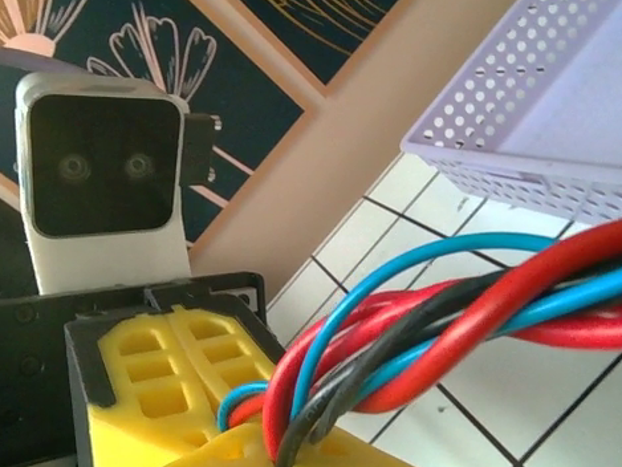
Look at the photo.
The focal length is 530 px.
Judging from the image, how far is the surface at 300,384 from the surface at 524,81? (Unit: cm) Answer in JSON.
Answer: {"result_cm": 50.6}
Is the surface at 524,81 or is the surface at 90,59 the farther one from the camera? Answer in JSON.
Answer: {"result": "surface at 90,59"}
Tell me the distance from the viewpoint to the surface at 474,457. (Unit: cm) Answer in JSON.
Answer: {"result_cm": 32.3}
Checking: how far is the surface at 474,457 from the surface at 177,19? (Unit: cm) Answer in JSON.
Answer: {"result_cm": 56.6}
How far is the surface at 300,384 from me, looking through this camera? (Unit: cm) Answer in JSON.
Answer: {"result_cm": 7.3}
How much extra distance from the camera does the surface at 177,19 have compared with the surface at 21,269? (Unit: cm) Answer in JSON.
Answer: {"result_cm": 42.6}
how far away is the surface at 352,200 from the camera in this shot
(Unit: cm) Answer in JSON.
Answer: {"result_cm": 70.2}
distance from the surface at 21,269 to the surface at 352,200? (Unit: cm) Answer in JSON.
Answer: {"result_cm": 52.8}
